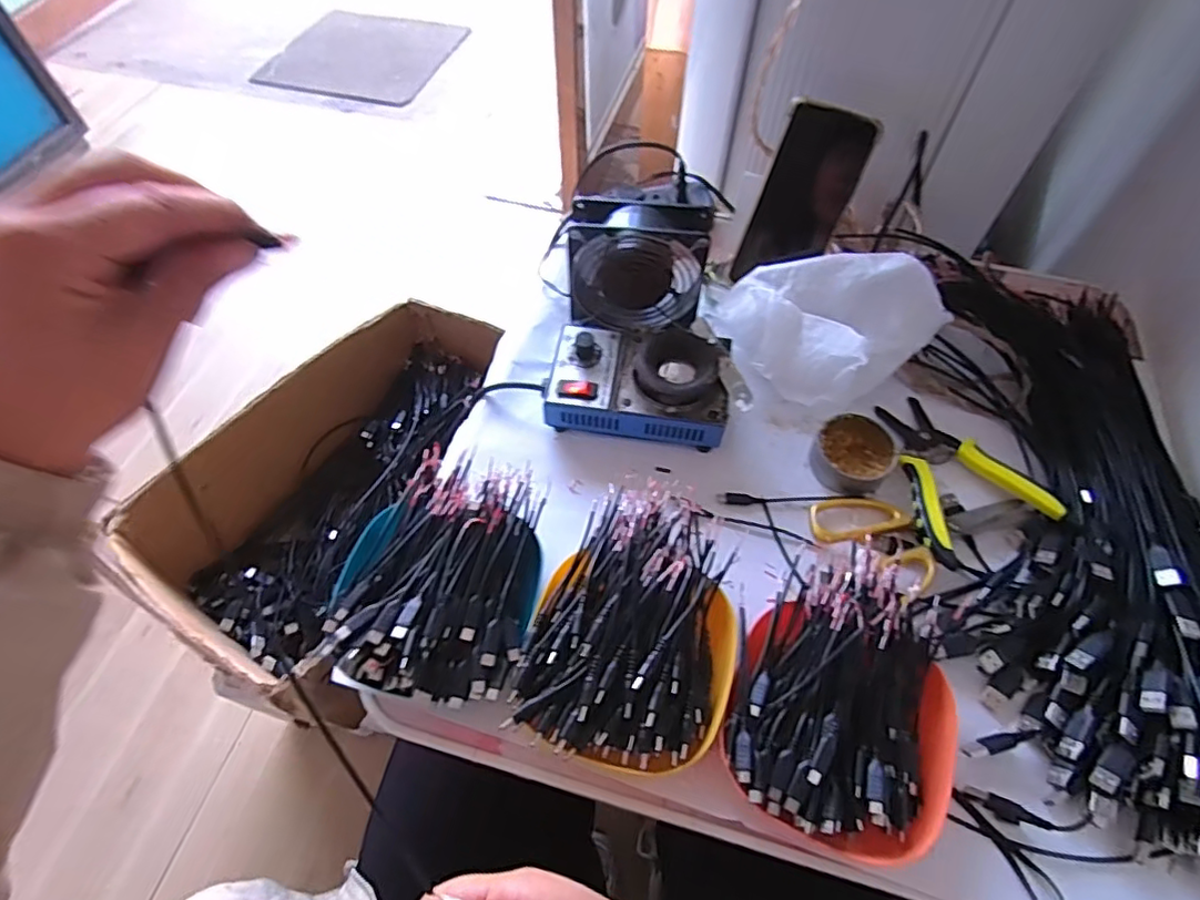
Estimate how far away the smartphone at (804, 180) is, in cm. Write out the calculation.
Edge pixels: (804, 99), (733, 282)
Actual span parallel to the image plane ≈ 17.6 cm
Span in the image = √((804 − 733)² + (282 − 99)²) = 196 px
Focal length ≈ 640 px
Depth = focal length × actual span / span in the image = 640 × 17.6 / 196 = 57.5 cm
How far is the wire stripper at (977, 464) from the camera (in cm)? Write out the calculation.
Edge pixels: (880, 406), (957, 569)
Actual span parallel to the image plane ≈ 14.6 cm
Span in the image = √((957 − 880)² + (569 − 406)²) = 180 px
Depth = focal length × actual span / span in the image = 640 × 14.6 / 180 = 51.9 cm
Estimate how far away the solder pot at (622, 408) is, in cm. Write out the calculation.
Edge pixels: (548, 374), (727, 400)
Actual span parallel to the image plane ≈ 15.4 cm
Span in the image = √((727 − 548)² + (400 − 374)²) = 181 px
Depth = focal length × actual span / span in the image = 640 × 15.4 / 181 = 54.5 cm
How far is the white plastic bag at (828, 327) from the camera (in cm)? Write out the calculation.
Edge pixels: (739, 373), (927, 268)
Actual span parallel to the image plane ≈ 18.7 cm
Span in the image = √((927 − 739)² + (373 − 268)²) = 215 px
Depth = focal length × actual span / span in the image = 640 × 18.7 / 215 = 55.7 cm
